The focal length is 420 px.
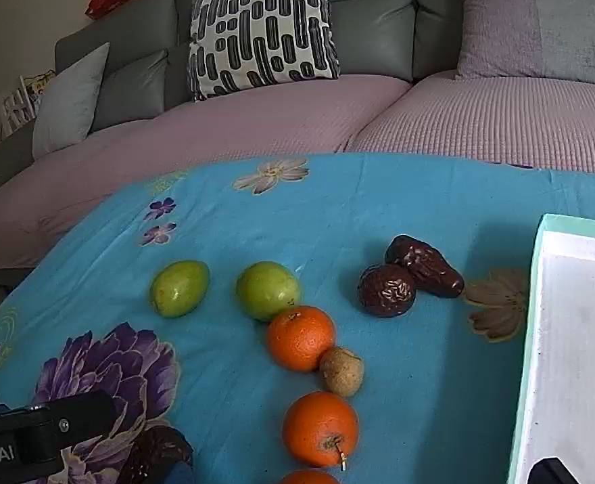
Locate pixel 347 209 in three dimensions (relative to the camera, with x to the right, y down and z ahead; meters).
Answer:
(0.043, -0.029, 0.363)

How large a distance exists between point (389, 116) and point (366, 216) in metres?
0.31

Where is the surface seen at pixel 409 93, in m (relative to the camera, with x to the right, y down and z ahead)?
(0.191, -0.280, 0.710)

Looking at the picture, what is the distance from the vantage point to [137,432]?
219mm

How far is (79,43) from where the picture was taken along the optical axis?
147.0 centimetres

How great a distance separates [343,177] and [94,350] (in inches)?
11.02

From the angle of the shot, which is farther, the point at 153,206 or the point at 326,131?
the point at 326,131

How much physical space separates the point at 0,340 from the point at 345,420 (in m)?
0.38

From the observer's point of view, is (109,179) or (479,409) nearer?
(479,409)

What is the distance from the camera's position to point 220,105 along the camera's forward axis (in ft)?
2.87

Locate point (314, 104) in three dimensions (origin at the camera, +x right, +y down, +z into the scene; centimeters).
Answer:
(2.3, -25.2, 72.7)

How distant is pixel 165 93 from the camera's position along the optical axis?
1.28 meters

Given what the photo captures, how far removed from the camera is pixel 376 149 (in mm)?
526

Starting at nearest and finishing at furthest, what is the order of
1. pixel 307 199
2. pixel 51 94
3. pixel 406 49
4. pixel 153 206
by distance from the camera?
pixel 307 199
pixel 153 206
pixel 406 49
pixel 51 94

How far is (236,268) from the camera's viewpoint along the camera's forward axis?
0.33 meters

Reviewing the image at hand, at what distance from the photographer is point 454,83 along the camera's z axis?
26.61 inches

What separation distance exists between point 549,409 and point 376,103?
0.72 metres

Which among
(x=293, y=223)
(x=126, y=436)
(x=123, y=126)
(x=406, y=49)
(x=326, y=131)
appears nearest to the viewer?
(x=126, y=436)

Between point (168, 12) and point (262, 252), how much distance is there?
4.367 ft

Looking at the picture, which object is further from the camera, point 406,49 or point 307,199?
point 406,49

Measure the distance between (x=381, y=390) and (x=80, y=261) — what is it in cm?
37.5

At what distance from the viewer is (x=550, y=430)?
0.15 metres

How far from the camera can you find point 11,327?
14.11 inches
